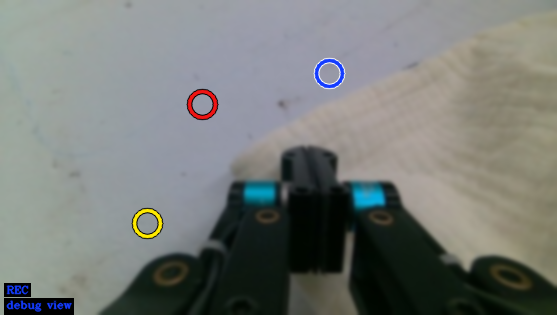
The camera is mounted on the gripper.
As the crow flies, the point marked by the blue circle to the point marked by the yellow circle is 0.13 m.
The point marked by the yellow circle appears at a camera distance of 0.13 m.
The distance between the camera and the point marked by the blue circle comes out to 0.17 m.
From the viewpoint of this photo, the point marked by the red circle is 0.16 m away.
